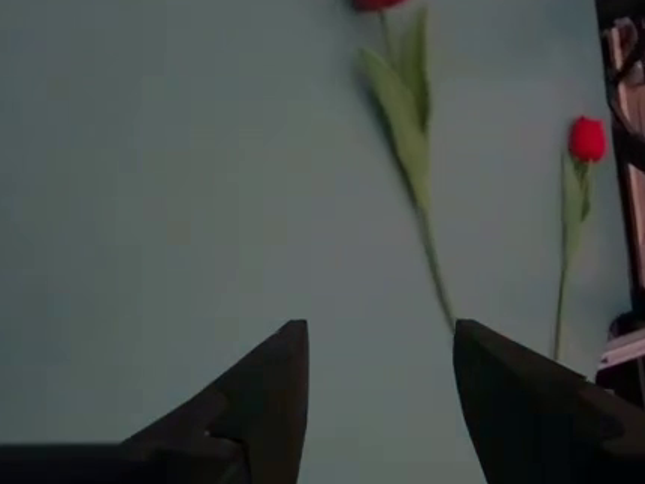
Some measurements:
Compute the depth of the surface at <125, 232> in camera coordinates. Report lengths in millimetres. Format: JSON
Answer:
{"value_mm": 175}
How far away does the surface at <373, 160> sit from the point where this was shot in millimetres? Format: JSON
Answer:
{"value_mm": 270}
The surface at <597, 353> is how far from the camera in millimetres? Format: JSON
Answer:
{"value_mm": 542}
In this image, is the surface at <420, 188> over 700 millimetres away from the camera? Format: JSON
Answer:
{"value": false}
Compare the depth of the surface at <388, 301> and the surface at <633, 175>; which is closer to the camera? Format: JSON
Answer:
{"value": "surface at <388, 301>"}
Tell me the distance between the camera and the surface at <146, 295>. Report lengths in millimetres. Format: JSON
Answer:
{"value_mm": 181}
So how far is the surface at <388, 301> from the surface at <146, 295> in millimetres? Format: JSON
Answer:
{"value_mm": 143}
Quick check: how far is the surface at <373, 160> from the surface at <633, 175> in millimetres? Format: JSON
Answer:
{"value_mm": 458}
